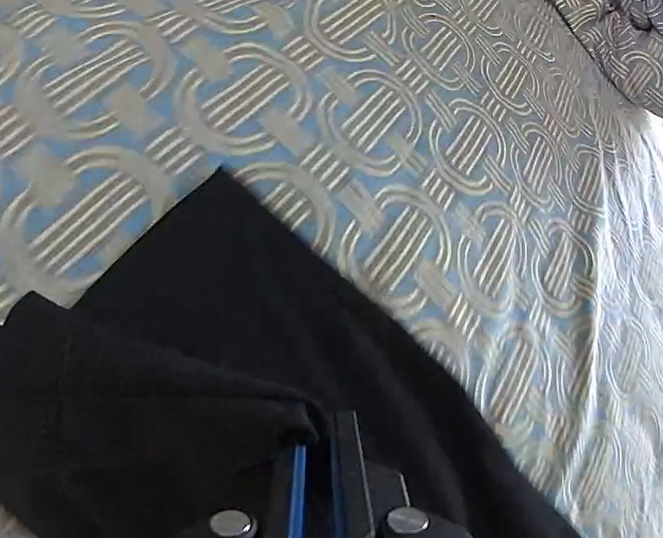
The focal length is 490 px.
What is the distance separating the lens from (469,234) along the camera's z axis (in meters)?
0.308

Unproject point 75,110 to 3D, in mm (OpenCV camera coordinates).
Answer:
(-122, -79, 205)

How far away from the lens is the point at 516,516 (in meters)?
0.240

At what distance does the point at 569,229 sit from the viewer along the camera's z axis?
1.217 ft

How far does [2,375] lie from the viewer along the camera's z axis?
0.151m

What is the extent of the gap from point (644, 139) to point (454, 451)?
506 mm

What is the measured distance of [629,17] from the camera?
46.9 centimetres

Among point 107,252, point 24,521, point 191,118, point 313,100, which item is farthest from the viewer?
point 313,100

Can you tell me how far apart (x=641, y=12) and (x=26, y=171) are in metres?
0.652

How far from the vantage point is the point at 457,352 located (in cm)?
27.6

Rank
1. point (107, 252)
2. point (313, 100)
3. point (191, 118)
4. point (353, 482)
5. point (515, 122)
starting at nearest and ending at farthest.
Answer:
point (353, 482), point (107, 252), point (191, 118), point (313, 100), point (515, 122)

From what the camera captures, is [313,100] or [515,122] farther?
[515,122]

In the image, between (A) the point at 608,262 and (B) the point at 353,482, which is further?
(A) the point at 608,262

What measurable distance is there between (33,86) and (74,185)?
0.061 m

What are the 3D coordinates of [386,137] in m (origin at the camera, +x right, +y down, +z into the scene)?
(0.034, -0.082, 0.296)

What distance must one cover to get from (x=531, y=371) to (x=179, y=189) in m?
0.245

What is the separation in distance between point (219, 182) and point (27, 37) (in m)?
0.135

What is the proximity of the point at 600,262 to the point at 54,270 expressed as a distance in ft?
1.314

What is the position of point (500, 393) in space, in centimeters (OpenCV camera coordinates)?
(10.5, 7.6, 28.5)

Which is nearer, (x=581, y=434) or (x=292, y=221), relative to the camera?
(x=292, y=221)

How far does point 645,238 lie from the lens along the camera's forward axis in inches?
17.61

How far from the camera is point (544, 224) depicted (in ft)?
1.167

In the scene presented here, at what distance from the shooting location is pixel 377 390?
0.760ft
